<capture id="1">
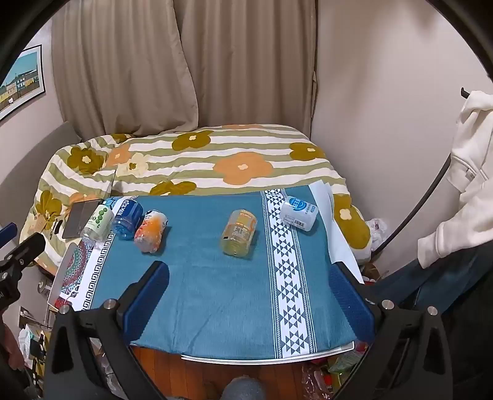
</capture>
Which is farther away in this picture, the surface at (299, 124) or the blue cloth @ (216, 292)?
The surface at (299, 124)
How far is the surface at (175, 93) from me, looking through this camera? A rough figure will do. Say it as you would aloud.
One thousand one hundred twenty-three millimetres
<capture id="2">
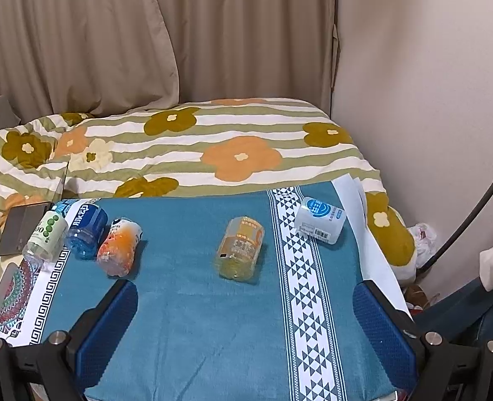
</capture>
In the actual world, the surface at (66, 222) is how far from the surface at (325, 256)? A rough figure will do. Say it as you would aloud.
Four hundred ninety-six millimetres
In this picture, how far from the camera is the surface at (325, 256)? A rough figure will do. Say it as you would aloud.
Four hundred four millimetres
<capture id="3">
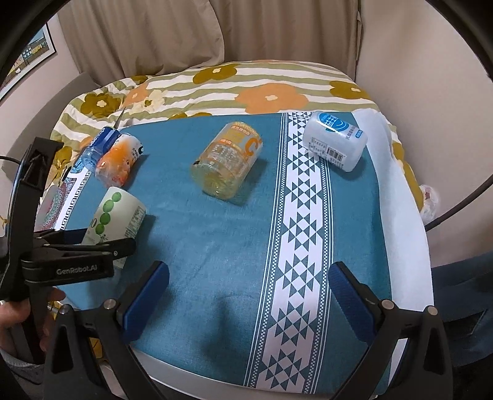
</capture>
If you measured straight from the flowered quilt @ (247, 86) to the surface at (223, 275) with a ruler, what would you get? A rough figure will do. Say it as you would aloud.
Eight hundred thirty-six millimetres
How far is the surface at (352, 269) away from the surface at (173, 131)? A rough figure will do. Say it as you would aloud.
Three hundred sixty-five millimetres
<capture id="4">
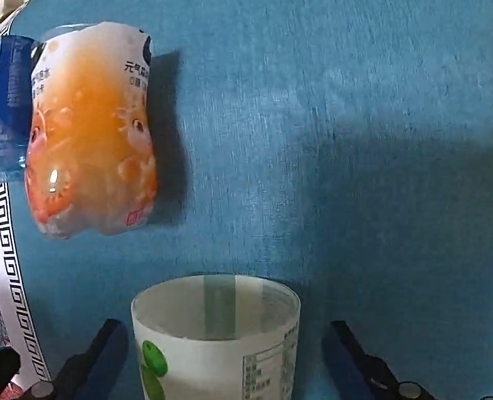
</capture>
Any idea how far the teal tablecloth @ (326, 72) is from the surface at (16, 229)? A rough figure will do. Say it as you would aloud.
Two hundred thirty-four millimetres
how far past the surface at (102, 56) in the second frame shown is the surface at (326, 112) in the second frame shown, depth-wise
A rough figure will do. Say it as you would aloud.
Three hundred thirty-two millimetres
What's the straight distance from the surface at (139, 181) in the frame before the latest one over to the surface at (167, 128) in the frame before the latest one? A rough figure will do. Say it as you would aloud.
One hundred thirty-six millimetres
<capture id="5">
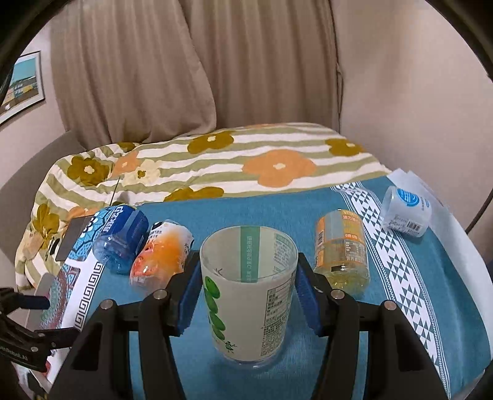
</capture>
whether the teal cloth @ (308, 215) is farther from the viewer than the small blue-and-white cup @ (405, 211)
Yes
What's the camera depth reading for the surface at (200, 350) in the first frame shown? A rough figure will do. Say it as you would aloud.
Two hundred forty-four millimetres
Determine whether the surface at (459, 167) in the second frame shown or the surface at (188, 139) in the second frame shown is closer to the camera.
The surface at (459, 167) in the second frame shown
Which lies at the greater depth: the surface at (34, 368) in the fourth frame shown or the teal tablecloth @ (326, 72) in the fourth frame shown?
The surface at (34, 368) in the fourth frame shown
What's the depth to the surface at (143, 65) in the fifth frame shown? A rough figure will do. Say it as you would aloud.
Eight hundred fifty millimetres
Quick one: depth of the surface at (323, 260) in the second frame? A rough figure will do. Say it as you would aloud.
Three hundred ninety-eight millimetres
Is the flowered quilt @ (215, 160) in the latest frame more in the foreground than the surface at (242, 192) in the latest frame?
No
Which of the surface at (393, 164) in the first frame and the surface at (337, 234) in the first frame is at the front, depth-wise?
The surface at (337, 234) in the first frame
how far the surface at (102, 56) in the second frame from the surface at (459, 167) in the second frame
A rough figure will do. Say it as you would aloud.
One thousand seven hundred twelve millimetres
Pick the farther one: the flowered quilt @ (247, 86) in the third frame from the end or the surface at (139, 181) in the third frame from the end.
The flowered quilt @ (247, 86) in the third frame from the end
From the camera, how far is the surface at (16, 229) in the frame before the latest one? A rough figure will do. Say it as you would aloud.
One hundred ninety-eight millimetres
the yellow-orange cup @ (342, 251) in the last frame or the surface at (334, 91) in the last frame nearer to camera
The yellow-orange cup @ (342, 251) in the last frame
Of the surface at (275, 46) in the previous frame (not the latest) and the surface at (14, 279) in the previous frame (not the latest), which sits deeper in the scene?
The surface at (14, 279) in the previous frame (not the latest)
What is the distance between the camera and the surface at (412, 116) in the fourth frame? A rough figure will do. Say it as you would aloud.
One hundred thirteen millimetres
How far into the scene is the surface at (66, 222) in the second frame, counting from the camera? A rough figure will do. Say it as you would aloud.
Four hundred twenty-five millimetres
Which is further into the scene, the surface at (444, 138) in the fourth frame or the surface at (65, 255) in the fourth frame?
The surface at (65, 255) in the fourth frame
